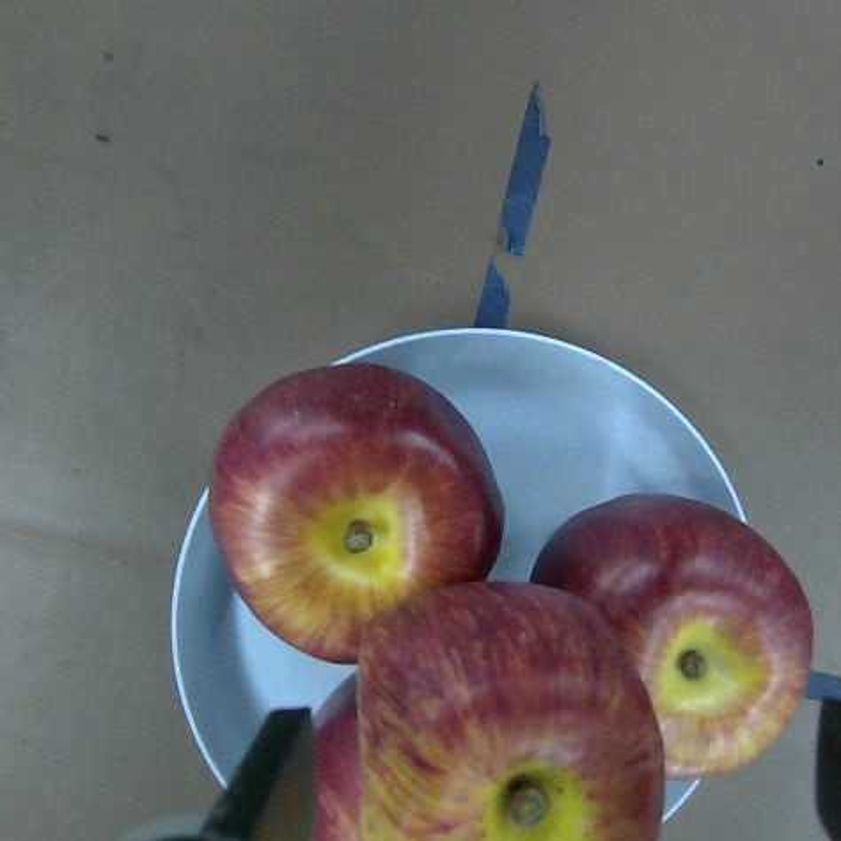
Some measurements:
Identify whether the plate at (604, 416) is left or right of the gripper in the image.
Right, that's it.

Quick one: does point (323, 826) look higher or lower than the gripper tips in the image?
Point (323, 826) is lower in the image.

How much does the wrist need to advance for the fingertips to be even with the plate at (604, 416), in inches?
4.4 in or so.

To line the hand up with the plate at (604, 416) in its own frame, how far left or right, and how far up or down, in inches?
Move the gripper 0.8 in to the right and 2.0 in up.

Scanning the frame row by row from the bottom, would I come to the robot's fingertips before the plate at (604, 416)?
Yes.

